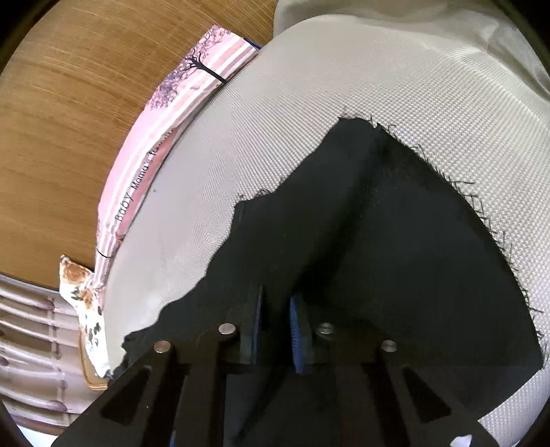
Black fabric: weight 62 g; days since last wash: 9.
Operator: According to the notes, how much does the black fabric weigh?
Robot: The black fabric weighs 62 g.
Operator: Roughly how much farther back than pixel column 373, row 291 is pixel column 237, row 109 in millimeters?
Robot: About 148 millimeters
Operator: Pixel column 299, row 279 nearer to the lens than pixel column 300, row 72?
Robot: Yes
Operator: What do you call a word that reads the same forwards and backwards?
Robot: A word that reads the same in both directions is called a palindrome.
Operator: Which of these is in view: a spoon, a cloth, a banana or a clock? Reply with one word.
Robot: Cloth
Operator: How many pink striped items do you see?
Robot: Just one
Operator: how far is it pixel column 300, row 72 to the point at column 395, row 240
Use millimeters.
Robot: About 215 millimeters
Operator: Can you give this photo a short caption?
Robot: Black cloth on a pale textured surface
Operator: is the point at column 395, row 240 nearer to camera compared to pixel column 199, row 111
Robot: Yes
